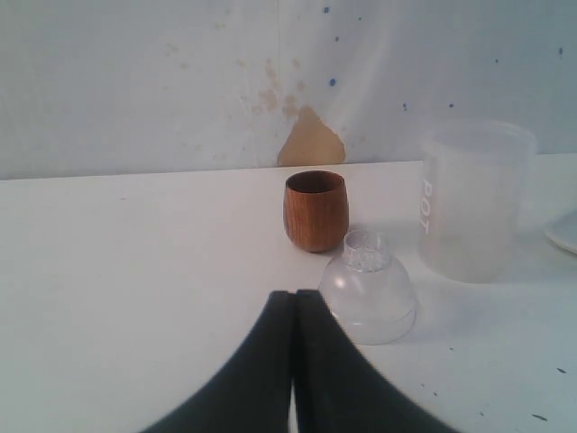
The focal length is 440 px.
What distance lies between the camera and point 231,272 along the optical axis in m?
0.479

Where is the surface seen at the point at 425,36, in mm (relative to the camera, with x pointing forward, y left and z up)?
(673, -207, 241)

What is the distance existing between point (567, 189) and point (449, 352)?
0.393 metres

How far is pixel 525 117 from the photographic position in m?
0.732

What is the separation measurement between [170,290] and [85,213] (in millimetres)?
254

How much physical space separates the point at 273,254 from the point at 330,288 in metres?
0.139

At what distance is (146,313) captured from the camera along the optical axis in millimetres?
425

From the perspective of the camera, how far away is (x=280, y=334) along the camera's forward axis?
0.298 feet

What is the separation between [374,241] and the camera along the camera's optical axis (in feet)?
1.264

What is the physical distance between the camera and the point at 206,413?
0.064 metres

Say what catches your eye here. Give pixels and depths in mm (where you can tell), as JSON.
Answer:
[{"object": "clear dome-shaped lid", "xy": [369, 289]}, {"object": "frosted translucent cup", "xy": [471, 201], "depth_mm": 409}, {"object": "brown wooden cup", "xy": [315, 210], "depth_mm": 471}]

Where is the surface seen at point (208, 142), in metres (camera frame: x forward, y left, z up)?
(0.744, 0.131, 0.092)

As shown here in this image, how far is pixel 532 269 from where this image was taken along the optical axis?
0.461 metres

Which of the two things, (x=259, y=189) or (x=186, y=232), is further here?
(x=259, y=189)

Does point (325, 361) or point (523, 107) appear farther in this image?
point (523, 107)

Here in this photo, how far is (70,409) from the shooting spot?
13.05 inches

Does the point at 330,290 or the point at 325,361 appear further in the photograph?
the point at 330,290

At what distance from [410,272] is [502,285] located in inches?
3.40
